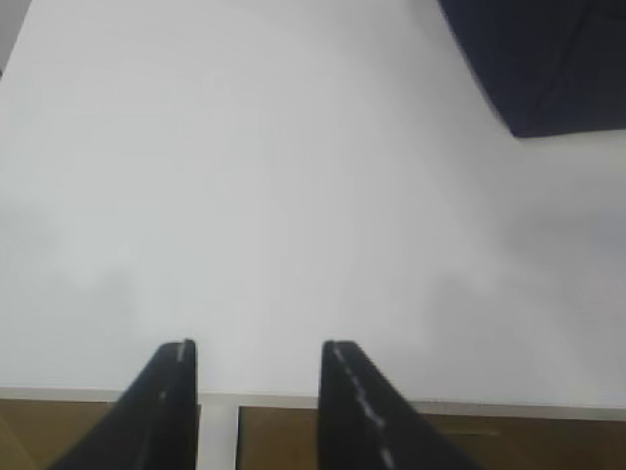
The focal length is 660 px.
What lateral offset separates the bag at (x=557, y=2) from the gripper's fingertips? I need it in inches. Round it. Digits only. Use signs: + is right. 7
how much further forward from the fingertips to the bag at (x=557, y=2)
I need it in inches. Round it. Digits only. 11
